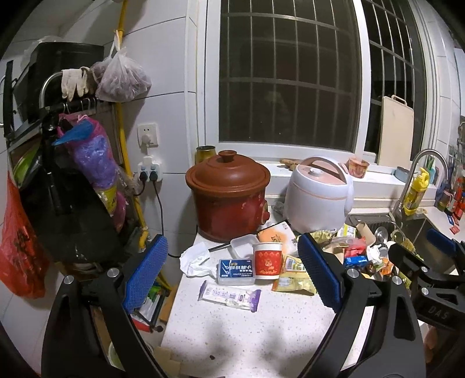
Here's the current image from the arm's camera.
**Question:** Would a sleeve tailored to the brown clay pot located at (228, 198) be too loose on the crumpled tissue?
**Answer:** yes

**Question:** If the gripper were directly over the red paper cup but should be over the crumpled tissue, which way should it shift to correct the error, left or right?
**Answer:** left

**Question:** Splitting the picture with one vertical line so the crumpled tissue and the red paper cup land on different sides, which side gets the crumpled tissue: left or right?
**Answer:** left

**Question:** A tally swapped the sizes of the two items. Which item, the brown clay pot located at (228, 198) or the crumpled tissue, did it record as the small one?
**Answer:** the brown clay pot

